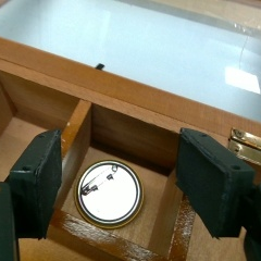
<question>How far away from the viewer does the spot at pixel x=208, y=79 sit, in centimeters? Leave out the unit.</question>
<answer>20.3</answer>
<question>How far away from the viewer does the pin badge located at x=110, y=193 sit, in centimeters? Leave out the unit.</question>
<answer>14.7</answer>
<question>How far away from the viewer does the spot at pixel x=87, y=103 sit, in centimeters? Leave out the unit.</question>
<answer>12.4</answer>
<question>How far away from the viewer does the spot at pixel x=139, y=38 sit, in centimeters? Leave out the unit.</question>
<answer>21.8</answer>
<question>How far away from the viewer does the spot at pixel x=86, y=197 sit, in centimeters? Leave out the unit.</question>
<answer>14.4</answer>
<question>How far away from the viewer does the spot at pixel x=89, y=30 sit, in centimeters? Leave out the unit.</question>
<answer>21.6</answer>
